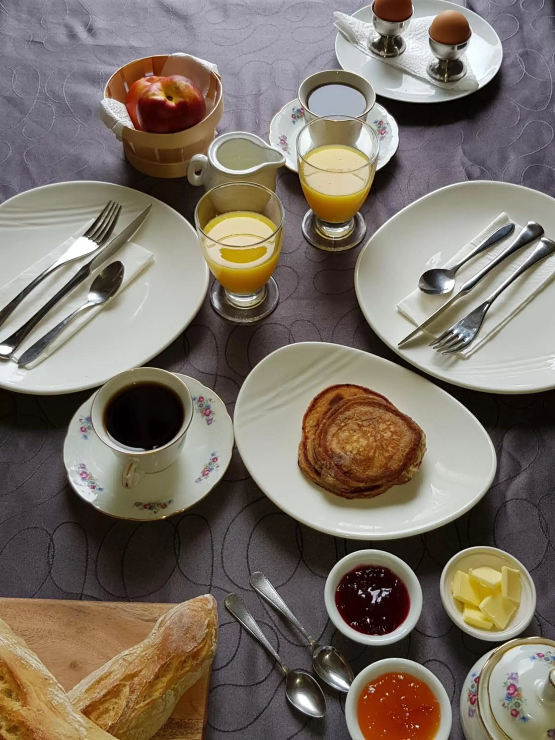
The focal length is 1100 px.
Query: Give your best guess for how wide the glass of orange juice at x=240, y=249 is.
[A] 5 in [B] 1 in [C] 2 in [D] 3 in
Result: [D]
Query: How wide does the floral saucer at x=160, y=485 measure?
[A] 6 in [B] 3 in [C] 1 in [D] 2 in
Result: [A]
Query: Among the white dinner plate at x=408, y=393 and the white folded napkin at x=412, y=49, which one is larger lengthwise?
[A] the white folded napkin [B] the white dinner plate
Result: [B]
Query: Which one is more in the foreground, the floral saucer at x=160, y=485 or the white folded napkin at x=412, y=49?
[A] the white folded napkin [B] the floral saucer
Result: [B]
